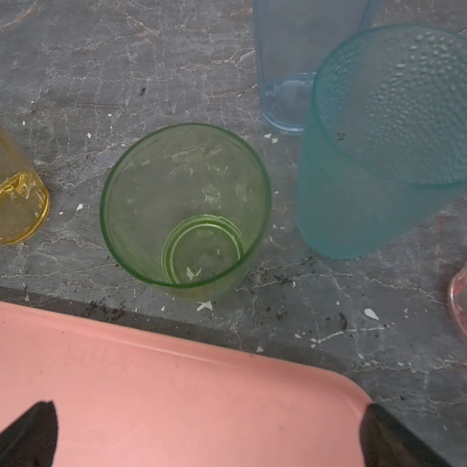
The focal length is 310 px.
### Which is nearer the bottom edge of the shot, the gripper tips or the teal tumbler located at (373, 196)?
The gripper tips.

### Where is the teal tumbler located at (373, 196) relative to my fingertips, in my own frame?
70 millimetres to the right, 45 millimetres up, 59 millimetres forward.

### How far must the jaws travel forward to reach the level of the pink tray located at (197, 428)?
Approximately 61 millimetres.

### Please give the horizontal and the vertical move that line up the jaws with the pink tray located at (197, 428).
4 millimetres to the left, 98 millimetres down.

